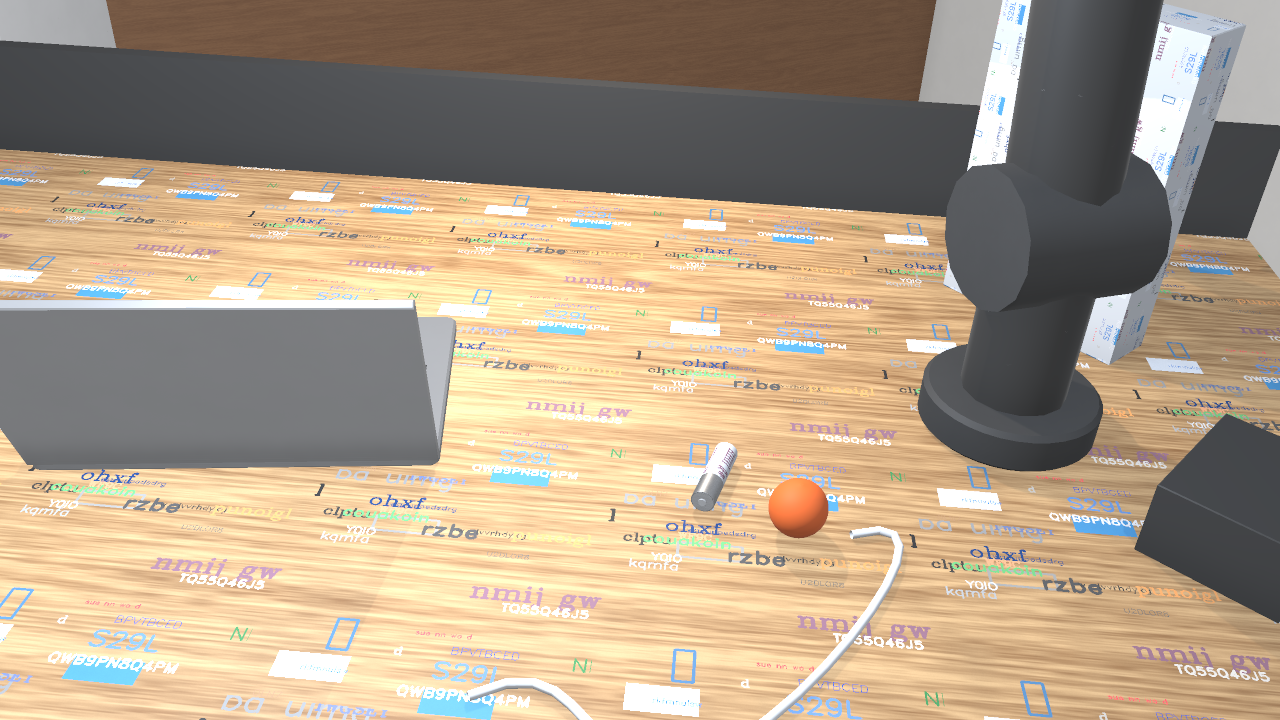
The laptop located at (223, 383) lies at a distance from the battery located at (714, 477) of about 35.3 centimetres.
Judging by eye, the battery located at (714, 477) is 84.6 centimetres from the camera.
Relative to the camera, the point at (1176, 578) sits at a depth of 79.9 centimetres.
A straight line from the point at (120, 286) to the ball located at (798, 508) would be 69.3 centimetres long.
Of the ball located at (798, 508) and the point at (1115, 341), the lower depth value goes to the ball located at (798, 508).
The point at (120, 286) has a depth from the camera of 108.3 centimetres.
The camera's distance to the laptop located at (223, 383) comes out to 77.2 centimetres.
